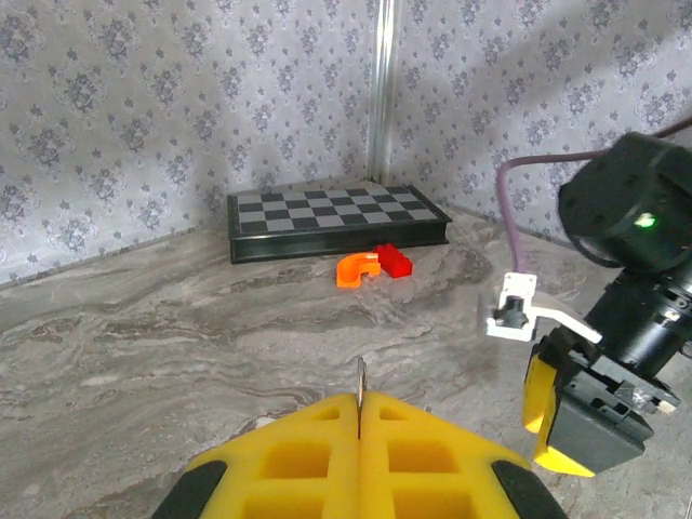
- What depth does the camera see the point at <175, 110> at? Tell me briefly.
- The depth is 66.9 cm.
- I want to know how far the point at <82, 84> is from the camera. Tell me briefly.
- Roughly 56.9 cm from the viewpoint.
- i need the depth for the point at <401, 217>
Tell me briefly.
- That's 70.1 cm.
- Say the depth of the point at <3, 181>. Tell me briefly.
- The depth is 54.1 cm.
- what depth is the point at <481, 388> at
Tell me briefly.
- Close to 42.7 cm.
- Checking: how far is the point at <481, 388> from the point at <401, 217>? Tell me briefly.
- Roughly 34.2 cm.
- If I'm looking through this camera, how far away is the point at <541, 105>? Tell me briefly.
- 75.3 cm or so.
